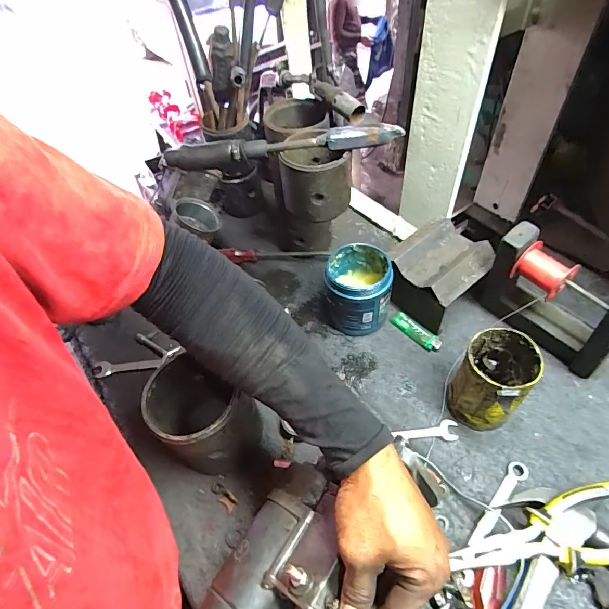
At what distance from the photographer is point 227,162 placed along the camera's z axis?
679 millimetres

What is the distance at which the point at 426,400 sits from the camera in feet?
1.705

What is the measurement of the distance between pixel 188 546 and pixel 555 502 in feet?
1.270

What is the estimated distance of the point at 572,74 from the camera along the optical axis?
77.8 centimetres

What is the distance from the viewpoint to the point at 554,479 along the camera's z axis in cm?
44.4

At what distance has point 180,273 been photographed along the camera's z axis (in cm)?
31.7

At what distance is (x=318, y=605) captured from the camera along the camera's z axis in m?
0.309

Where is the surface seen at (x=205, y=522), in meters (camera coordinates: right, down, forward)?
(-0.114, 0.250, 0.454)

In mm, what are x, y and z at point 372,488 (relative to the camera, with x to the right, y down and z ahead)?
(49, 132, 285)

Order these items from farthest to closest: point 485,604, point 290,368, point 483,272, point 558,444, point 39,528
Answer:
point 483,272 → point 558,444 → point 485,604 → point 290,368 → point 39,528

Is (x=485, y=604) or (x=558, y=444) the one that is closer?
(x=485, y=604)

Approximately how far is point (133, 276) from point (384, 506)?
0.792 ft

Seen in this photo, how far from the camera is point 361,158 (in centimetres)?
239.7

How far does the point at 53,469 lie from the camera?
0.271 m

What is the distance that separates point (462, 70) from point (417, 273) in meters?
0.335

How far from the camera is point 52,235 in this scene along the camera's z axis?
0.764 ft

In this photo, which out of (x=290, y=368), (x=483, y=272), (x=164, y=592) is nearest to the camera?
(x=290, y=368)

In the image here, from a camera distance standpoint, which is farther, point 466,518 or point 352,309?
point 352,309

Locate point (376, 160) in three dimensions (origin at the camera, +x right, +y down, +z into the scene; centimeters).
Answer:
(42.4, -84.1, 236.8)

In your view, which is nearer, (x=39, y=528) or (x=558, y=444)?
(x=39, y=528)

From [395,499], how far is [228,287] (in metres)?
0.202

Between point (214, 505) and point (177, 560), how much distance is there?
64 millimetres

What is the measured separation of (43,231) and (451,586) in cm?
45.4
